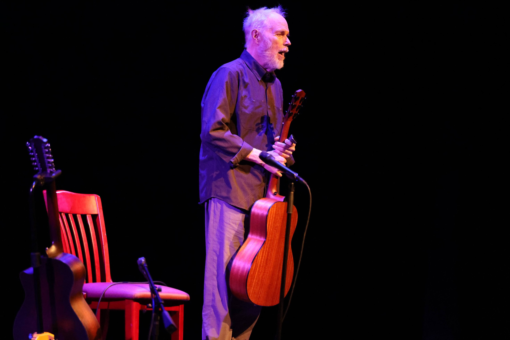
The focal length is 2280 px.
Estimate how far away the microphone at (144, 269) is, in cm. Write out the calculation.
Edges: (139, 257), (146, 279)
Physical size across the view ~ 9.4 cm
Apparent size = sqrt((146 - 139)**2 + (279 - 257)**2) = 23 px
Distance from the camera = focal length * physical size / apparent size = 2280 * 9.4 / 23 = 931.8 cm
